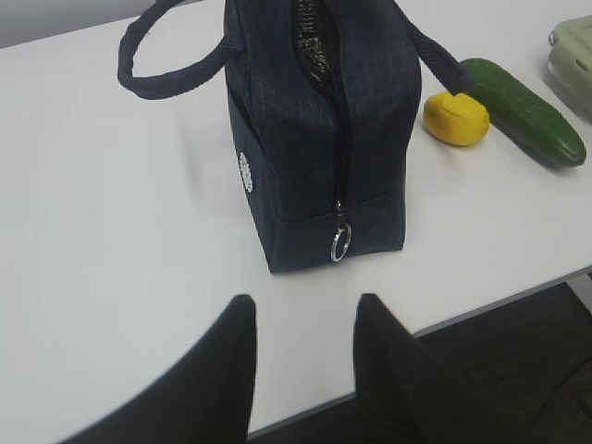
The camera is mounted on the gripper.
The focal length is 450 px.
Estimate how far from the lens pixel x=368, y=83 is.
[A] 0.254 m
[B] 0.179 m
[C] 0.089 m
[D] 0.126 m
A

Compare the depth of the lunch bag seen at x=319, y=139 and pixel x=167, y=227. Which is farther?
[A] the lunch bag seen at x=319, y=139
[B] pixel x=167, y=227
B

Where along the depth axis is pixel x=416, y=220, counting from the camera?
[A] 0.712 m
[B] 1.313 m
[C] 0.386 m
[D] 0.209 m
C

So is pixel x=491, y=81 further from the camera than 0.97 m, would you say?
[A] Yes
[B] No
B

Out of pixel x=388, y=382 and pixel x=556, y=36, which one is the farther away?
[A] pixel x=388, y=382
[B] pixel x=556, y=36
B

